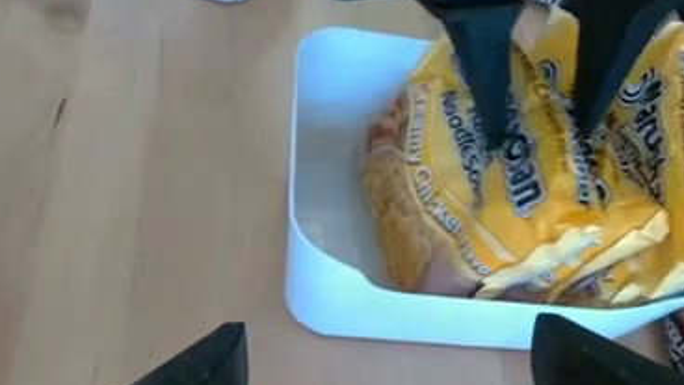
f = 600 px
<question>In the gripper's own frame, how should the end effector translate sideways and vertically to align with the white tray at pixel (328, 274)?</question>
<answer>0.01 metres left, 0.04 metres down.</answer>
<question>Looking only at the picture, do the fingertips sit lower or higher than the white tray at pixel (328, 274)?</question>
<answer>Lower.</answer>
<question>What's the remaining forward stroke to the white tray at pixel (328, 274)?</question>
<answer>Around 0.13 metres.</answer>
